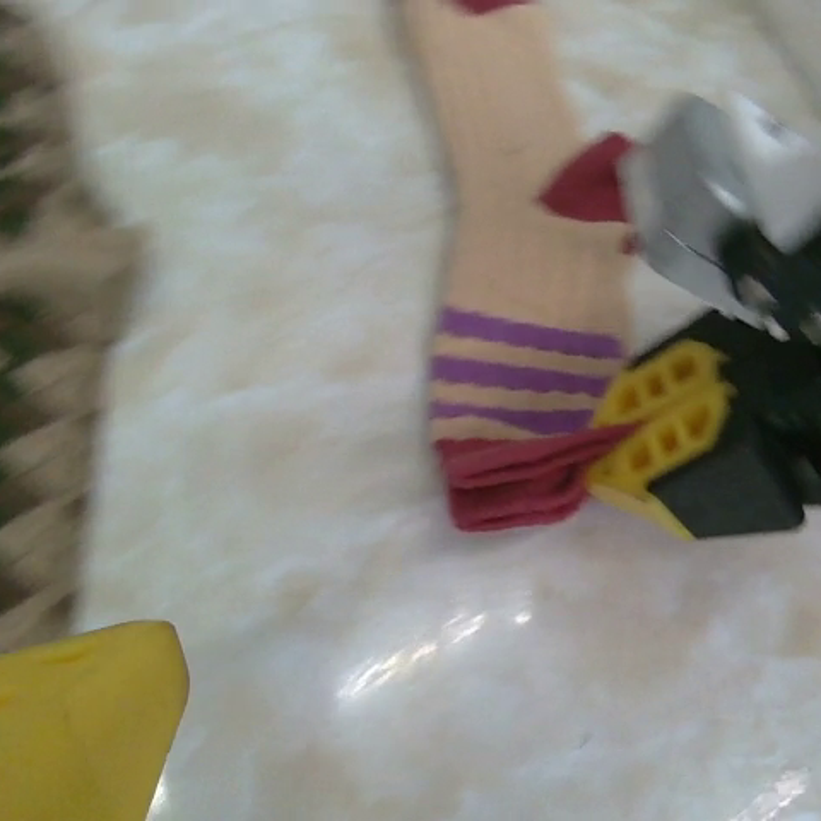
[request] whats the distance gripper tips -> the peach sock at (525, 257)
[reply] 9.2 inches
